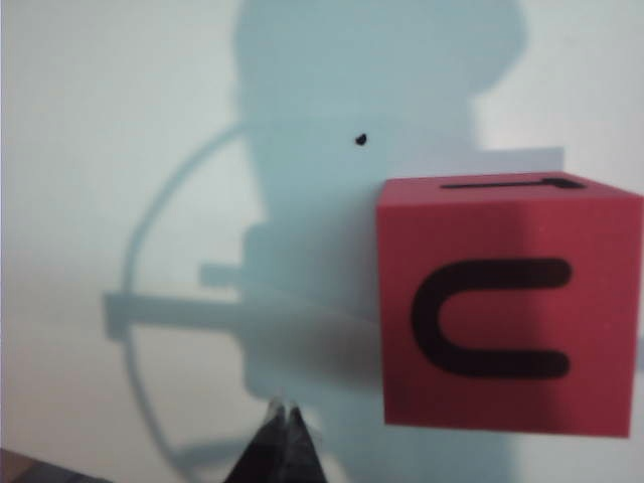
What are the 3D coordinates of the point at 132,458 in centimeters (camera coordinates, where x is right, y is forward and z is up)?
(-7.7, 18.2, -8.6)

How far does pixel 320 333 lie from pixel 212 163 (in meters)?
0.067

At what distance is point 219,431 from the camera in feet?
0.564

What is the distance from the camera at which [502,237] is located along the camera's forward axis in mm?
91

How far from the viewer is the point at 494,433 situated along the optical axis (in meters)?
0.153

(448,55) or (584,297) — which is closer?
(584,297)

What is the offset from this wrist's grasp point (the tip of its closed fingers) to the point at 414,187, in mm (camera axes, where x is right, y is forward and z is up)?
(31, 24, 51)

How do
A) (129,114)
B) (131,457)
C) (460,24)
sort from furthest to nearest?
(131,457)
(129,114)
(460,24)

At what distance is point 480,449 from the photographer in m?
0.156

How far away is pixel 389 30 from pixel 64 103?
0.109 meters

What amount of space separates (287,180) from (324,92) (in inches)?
1.16

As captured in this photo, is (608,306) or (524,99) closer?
(608,306)

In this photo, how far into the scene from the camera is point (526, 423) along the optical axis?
0.322 feet

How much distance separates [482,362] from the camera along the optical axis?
0.318 ft

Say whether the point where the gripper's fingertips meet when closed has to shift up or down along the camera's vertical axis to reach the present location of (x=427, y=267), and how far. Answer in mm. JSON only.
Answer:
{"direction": "up", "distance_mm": 32}

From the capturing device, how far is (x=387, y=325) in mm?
99

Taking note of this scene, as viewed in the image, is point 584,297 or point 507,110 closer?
point 584,297

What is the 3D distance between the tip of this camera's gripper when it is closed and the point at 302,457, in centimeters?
1.6

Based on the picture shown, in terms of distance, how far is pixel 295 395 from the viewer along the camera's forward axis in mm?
163

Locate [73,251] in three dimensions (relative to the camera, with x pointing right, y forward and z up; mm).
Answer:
(-91, 165, -4)

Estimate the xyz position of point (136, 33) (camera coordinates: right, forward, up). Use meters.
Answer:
(-0.060, 0.145, 0.065)

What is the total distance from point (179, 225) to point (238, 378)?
59mm

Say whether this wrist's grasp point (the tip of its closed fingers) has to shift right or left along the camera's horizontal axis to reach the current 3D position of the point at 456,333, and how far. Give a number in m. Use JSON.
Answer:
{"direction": "right", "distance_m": 0.036}

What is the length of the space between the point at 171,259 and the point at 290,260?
43 mm

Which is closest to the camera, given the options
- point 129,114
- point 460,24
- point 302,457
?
point 302,457

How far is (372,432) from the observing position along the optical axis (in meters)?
0.161

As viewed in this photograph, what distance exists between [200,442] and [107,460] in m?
0.043
